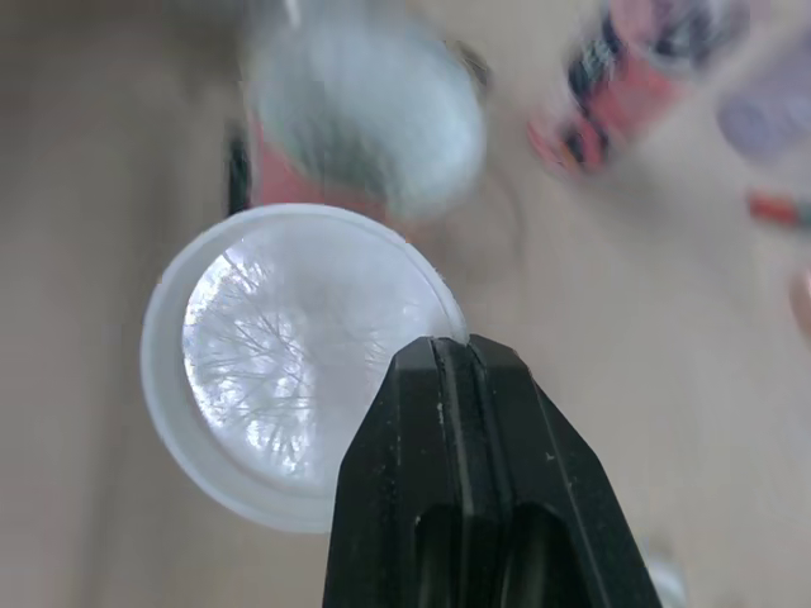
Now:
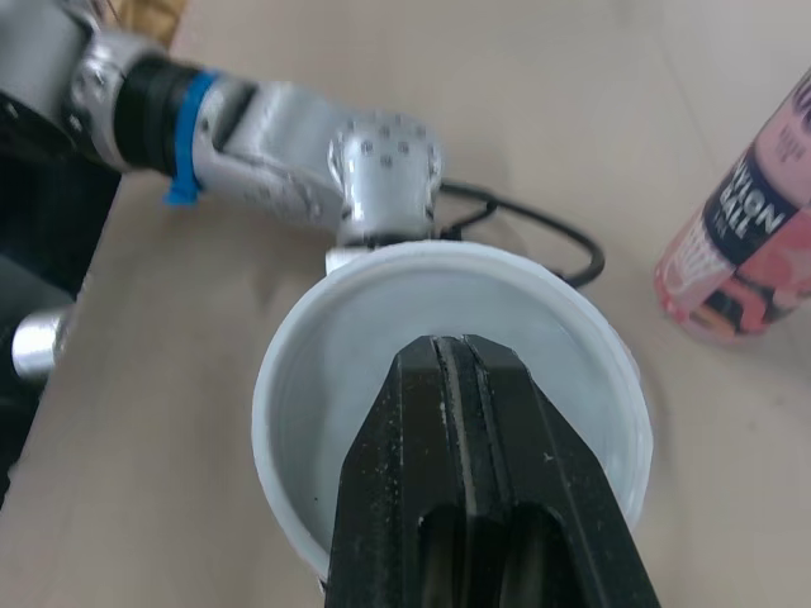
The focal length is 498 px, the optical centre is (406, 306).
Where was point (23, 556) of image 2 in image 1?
out of view
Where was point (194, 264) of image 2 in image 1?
[115, 55]
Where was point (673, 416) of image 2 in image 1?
[528, 225]
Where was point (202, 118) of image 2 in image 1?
out of view
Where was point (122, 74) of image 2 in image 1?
out of view
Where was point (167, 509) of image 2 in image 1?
[113, 265]
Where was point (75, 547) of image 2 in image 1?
[27, 290]
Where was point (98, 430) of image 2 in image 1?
[33, 196]
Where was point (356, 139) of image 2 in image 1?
out of view
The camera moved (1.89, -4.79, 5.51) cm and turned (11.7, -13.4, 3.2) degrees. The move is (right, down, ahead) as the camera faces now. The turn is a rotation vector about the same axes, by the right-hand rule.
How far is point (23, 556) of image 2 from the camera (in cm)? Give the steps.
Same point in image 1: out of view, so can't triangulate
Depth by eye: about 19.7 cm
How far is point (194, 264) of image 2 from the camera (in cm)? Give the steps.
Same point in image 1: (115, 55)
Lens distortion: small
Corrected for the turn = (115, 55) rotated by (-11.7, 13.4, -3.2) degrees = (260, 200)
Shift in x = 260 - 194 = 66 px
Pixels from centre = 260 - 406 = -146 px
Depth = (focal length * move right - pixels from centre * move ahead) / shift = (498 * 1.89 - (-146) * 5.51) / 66 = (941.22 - (-804.46)) / 66 = 1745.68 / 66 = 26.4 cm
